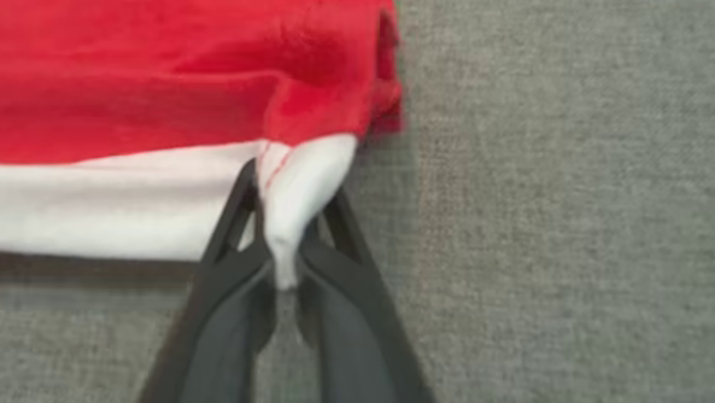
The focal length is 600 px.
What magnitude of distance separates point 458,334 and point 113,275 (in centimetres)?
6.8

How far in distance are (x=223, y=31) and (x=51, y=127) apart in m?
0.046

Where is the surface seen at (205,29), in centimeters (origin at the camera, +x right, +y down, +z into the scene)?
(-3.6, -4.1, 13.6)

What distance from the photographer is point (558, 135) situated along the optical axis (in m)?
0.125

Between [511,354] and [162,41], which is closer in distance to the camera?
[511,354]

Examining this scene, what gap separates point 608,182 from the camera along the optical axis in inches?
4.75

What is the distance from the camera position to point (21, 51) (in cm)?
14.0

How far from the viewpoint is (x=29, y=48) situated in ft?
0.459

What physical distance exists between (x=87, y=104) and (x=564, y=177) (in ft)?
0.333

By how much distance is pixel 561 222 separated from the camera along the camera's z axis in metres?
0.118

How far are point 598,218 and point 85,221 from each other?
10.0cm

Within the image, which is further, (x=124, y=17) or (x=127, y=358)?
(x=124, y=17)

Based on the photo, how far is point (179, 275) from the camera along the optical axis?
11.9 cm

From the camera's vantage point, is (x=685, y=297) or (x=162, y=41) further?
(x=162, y=41)

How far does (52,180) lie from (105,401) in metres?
0.046

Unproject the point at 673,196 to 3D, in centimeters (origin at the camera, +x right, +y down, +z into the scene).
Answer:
(5.7, -0.2, 11.9)

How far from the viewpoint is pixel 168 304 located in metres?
0.117

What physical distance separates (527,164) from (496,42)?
30 millimetres

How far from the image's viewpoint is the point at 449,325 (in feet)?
0.369

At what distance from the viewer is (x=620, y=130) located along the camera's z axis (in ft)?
0.409

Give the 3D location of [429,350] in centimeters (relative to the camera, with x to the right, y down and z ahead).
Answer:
(1.2, 2.6, 11.1)
